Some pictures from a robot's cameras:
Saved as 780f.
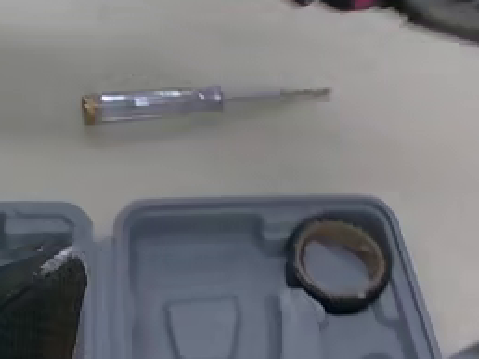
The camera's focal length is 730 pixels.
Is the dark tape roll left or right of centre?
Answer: Right.
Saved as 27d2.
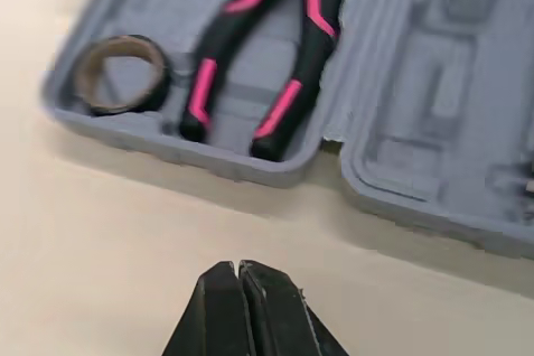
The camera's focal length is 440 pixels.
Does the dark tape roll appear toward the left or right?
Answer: Left.
